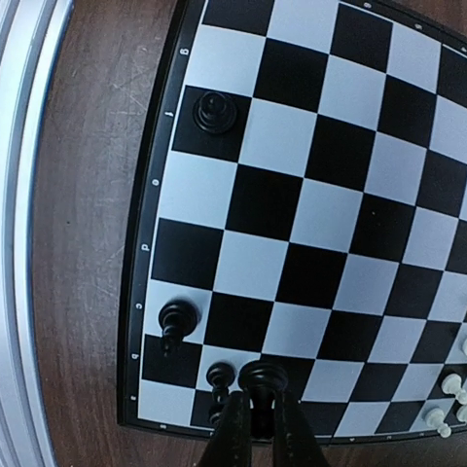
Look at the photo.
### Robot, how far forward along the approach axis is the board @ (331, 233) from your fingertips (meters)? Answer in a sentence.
For the fingertips to be even with the board @ (331, 233), the arm must advance 0.083m.

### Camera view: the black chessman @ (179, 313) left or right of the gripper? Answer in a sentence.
In this image, the black chessman @ (179, 313) sits on the gripper's left.

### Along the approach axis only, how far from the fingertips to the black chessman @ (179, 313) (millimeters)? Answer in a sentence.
Depth-wise, along the approach, the black chessman @ (179, 313) lies in front of the fingers by 61mm.

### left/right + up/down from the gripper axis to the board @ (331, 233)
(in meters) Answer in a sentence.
The sideways and vertical offset from the gripper's axis to the board @ (331, 233) is 0.035m right and 0.022m up.

